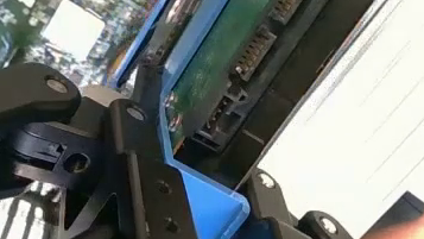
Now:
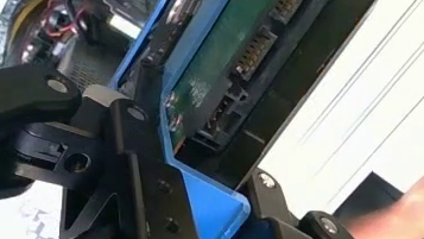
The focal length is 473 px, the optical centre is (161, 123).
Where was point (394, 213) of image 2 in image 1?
[420, 225]
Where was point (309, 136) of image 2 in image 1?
[352, 157]
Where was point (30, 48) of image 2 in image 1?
hidden
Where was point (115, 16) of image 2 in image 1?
hidden
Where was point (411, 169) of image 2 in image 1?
out of view
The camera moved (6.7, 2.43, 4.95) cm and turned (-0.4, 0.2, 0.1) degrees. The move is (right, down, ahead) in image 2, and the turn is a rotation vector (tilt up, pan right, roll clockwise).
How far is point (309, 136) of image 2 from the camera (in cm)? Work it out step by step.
Match in image 1: (352, 157)
Lens distortion: small
With the camera's turn undone = (352, 157) rotated by (0.4, -0.2, -0.1) degrees = (350, 153)
Disparity in x = 350 − 309 = 41 px
Pixels from centre = 350 − 161 = 189 px
Depth = (focal length × move right − pixels from centre × move ahead) ÷ disparity = (473 × 6.7 − 189 × 4.95) ÷ 41 = (3169.1 − 935.55) ÷ 41 = 2233.55 ÷ 41 = 54.5 cm
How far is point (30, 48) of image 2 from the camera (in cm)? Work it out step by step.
Match in image 1: hidden, so can't triangulate
Depth ≈ 40.0 cm
